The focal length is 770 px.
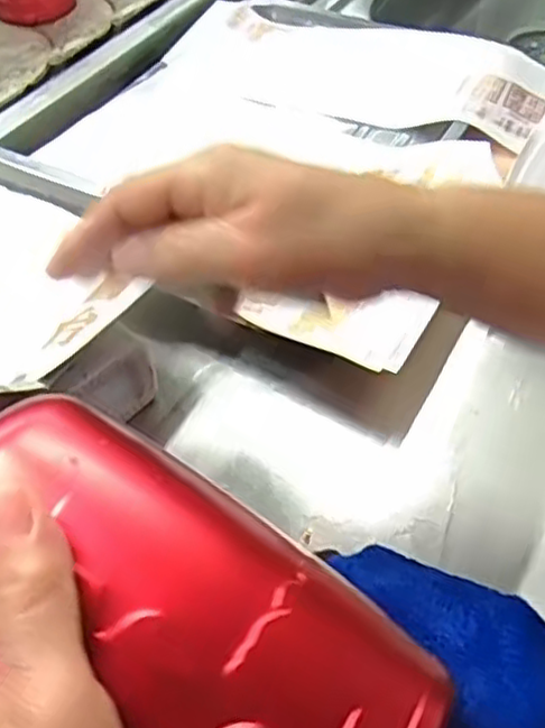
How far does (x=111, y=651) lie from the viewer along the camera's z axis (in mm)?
214

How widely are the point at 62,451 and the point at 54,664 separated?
0.078 meters

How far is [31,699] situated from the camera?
0.188 meters

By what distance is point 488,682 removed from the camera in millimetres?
272

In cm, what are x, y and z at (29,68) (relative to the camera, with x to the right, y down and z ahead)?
(-19.8, -24.0, 60.3)

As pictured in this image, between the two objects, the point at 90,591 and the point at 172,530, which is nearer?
the point at 90,591

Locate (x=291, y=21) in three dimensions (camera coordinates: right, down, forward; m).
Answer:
(0.017, -0.310, 0.665)

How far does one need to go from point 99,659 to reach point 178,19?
0.559 metres

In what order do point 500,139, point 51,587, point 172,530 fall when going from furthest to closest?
point 500,139 > point 172,530 > point 51,587

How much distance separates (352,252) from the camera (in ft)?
0.877

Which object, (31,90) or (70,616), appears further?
(31,90)

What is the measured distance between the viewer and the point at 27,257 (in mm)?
428

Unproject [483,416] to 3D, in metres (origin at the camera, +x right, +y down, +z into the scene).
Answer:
(0.111, 0.027, 0.405)

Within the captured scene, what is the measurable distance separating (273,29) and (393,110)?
0.175m

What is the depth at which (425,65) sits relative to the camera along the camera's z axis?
23.00 inches

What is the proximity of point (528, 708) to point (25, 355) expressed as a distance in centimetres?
26.3

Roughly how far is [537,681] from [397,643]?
66mm

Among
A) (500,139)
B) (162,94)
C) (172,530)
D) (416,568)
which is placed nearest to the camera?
(172,530)

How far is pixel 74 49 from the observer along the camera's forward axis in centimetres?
61.4

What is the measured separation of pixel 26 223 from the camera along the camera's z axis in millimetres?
444

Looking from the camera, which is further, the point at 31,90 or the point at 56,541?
the point at 31,90

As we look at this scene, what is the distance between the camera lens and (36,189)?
1.486 ft

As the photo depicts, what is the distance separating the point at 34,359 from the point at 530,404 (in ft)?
0.831
